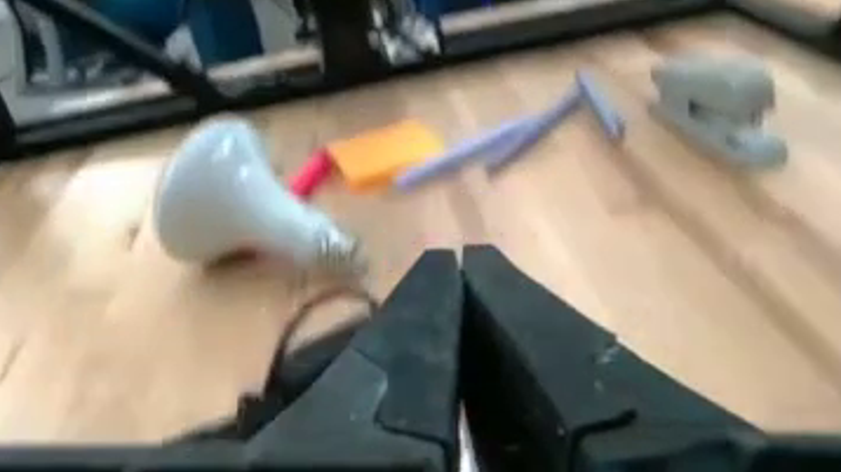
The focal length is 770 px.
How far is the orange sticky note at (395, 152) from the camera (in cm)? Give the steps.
Physical size ~ 7.8 cm
Opposite edges: (339, 170), (440, 138)
Apparent size = sqrt((440 - 339)**2 + (170 - 138)**2) = 106 px
Distance = focal length * physical size / apparent size = 770 * 7.8 / 106 = 56.7 cm
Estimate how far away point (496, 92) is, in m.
0.656
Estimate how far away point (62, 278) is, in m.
0.497
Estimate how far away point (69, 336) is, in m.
0.430
